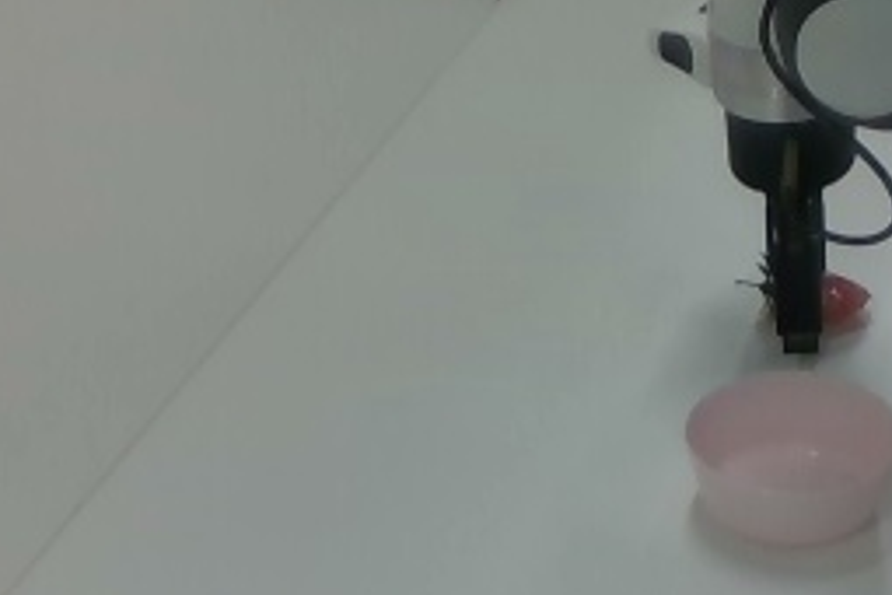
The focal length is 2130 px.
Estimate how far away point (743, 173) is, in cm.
123.7
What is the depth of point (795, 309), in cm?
125.3
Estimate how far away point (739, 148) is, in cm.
122.8
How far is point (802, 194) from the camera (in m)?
1.229
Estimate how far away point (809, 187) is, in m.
1.226
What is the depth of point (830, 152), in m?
1.215
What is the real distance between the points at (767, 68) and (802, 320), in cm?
15.8
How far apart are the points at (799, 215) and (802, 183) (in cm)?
2.2
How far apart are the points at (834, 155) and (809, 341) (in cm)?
11.9
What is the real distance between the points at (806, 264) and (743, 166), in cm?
6.8
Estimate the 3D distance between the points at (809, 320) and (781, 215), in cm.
6.4
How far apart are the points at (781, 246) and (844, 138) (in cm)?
7.1
